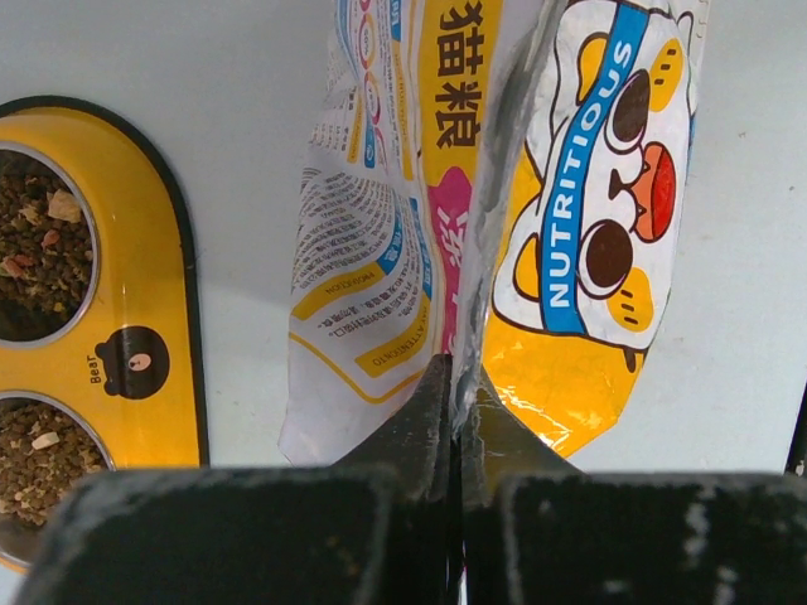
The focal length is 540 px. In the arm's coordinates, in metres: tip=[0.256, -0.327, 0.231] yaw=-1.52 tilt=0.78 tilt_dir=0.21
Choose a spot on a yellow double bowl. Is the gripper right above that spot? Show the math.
Yellow double bowl: pixel (4, 362)
Going straight down, the gripper lands at: (512, 291)
Offset right in the picture ≈ -0.351 m
Offset up in the picture ≈ -0.050 m
Picture right, in the arm's axes = (cos(yaw), sin(yaw)) = (cos(-1.52), sin(-1.52)) = (0.051, -0.999)
Picture up, in the arm's axes = (-sin(yaw), cos(yaw)) = (0.999, 0.051)
Move = offset right × picture right + offset up × picture up = -0.351 × (0.051, -0.999) + (-0.050) × (0.999, 0.051) = (-0.068, 0.348) m
Goal = tip + move = (0.256, -0.327) + (-0.068, 0.348) = (0.188, 0.021) m
Length of the move = √((-0.068)² + 0.348²) = 0.355 m
Lined up (within 0.02 m)? 0.355 ≥ 0.02, so no
